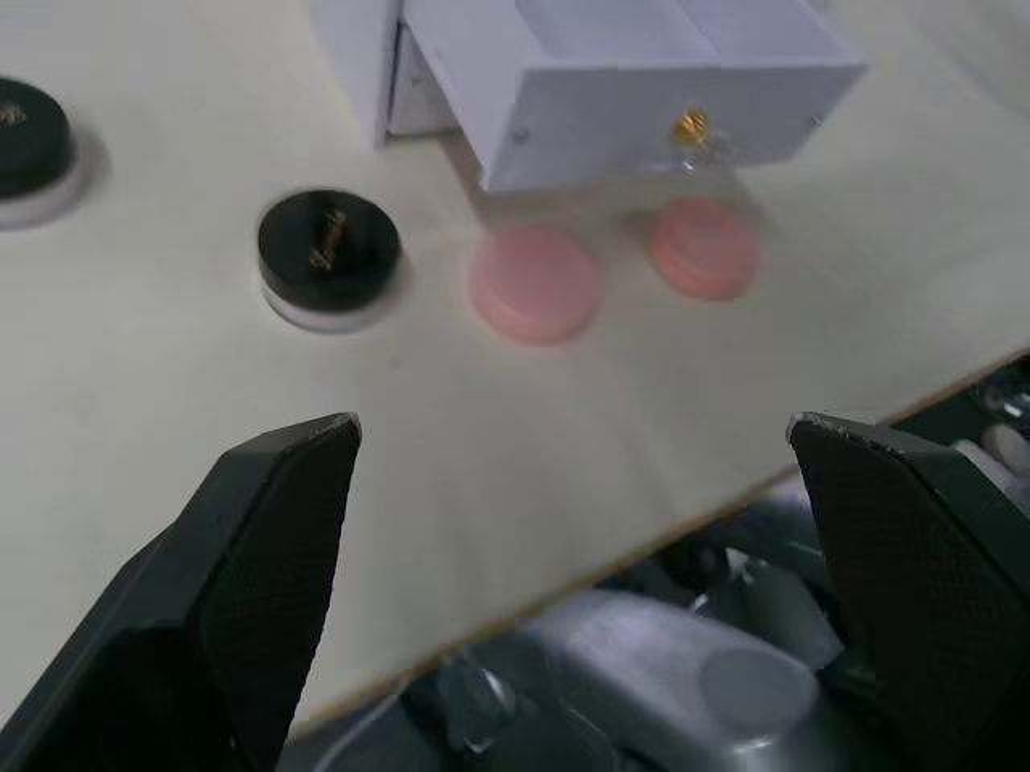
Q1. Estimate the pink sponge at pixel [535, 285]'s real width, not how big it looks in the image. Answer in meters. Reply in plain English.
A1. roughly 0.055 meters

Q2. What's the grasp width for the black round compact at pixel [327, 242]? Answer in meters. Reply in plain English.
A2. Something like 0.050 meters.

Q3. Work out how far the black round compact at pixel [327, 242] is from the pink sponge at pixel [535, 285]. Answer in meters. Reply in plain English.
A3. 0.087 meters or so.

